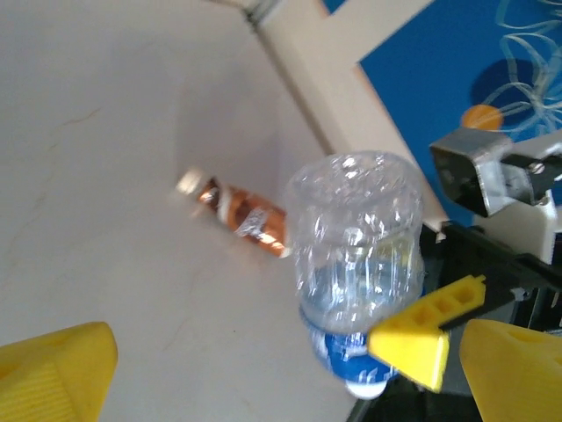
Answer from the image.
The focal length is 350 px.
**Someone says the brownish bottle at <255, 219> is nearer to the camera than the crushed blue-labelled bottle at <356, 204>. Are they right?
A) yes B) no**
B

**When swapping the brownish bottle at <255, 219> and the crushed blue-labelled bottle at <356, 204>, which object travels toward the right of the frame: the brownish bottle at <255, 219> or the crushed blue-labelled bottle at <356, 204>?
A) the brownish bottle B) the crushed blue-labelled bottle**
A

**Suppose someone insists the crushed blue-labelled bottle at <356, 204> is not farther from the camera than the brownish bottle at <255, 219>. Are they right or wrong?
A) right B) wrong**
A

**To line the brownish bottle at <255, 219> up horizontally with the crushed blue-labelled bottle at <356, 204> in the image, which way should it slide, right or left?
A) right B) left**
A

